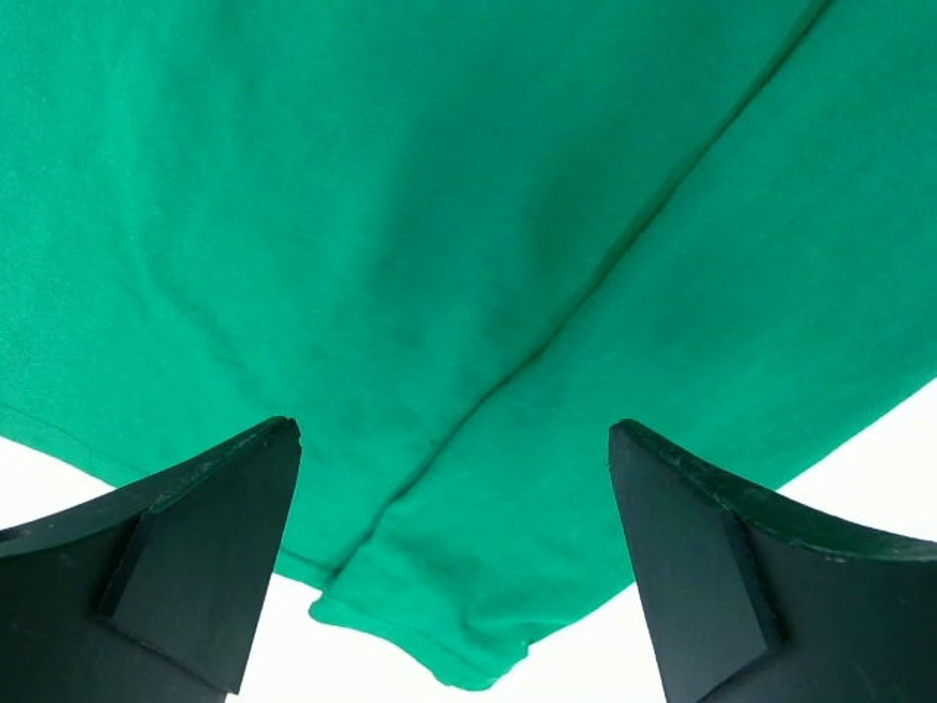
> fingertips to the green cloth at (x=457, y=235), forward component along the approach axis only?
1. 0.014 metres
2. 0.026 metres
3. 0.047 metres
3
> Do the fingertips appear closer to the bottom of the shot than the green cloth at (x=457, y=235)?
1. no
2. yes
2
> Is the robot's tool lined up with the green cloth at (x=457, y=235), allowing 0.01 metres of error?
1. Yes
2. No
2
